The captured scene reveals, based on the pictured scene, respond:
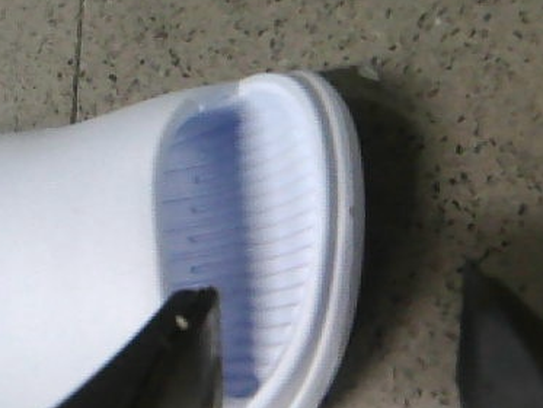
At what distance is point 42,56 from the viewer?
0.288 m

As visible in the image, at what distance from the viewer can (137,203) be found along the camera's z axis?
18.2 cm

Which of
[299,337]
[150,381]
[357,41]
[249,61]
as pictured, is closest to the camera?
[150,381]

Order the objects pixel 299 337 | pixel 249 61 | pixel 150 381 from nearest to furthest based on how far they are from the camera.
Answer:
pixel 150 381, pixel 299 337, pixel 249 61

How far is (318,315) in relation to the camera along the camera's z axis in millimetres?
167

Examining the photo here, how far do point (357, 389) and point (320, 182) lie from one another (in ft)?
0.191

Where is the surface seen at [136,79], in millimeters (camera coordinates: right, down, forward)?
(-48, -44, 255)

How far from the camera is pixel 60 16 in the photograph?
0.936 ft

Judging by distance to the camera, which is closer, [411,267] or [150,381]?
[150,381]

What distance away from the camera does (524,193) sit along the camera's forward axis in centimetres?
16.9

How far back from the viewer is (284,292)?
0.579ft

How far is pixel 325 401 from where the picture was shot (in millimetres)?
194

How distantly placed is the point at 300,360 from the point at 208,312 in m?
0.067

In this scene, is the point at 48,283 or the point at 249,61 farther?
the point at 249,61

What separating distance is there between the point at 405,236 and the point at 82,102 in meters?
0.142

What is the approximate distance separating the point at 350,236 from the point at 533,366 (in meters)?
0.081

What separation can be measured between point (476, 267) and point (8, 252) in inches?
4.66

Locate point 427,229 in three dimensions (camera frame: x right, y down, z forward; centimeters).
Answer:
(4.0, 0.7, 18.3)

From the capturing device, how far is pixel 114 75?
26.2cm

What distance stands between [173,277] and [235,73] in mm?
78

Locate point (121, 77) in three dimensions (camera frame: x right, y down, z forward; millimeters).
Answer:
(-54, -45, 259)

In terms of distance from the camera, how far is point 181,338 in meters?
0.098
